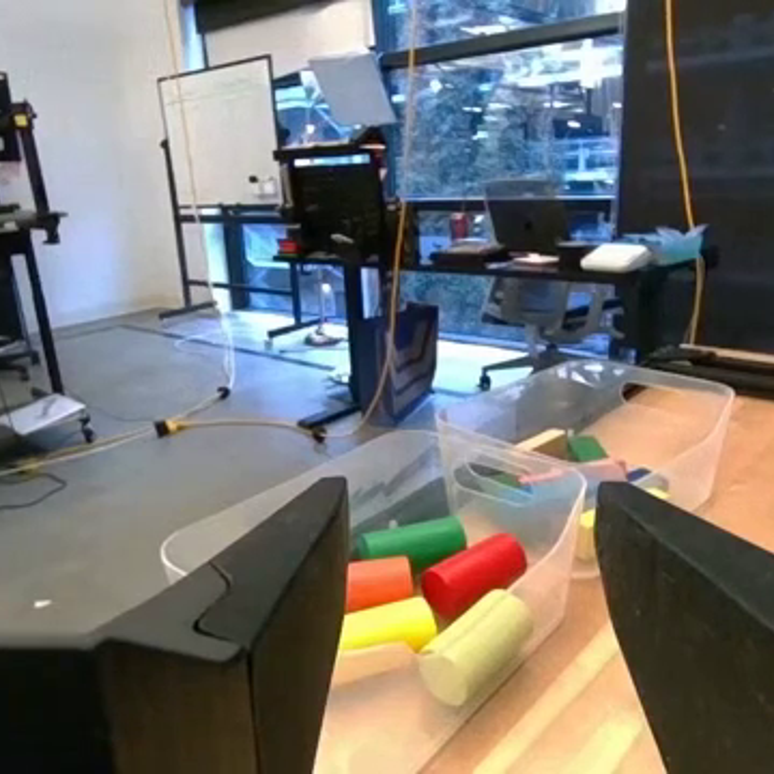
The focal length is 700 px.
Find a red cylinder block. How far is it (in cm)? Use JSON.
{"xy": [484, 568], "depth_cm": 38.7}
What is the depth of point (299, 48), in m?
4.03
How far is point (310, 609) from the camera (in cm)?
8.1
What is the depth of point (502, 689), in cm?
34.0
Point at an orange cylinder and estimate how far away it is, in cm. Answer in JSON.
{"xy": [379, 577], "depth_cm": 37.8}
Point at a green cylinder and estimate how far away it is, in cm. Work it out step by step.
Location: (426, 540)
Opposite edges: (362, 558), (465, 537)
Span in the image = sqrt((465 - 362)**2 + (558 - 537)**2) = 105 px
Actual span ~ 6.2 cm
Depth = focal length * actual span / span in the image = 700 * 6.2 / 105 = 41.3 cm
